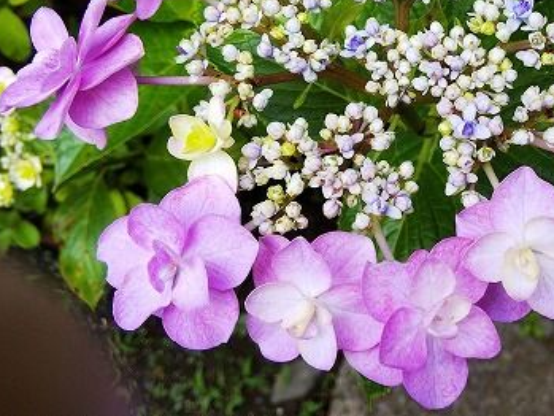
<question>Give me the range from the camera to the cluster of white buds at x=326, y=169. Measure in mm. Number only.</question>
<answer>332</answer>
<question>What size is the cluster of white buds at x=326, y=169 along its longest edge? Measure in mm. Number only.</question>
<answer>40</answer>
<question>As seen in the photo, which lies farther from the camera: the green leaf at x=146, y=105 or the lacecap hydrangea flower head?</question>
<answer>green leaf</answer>
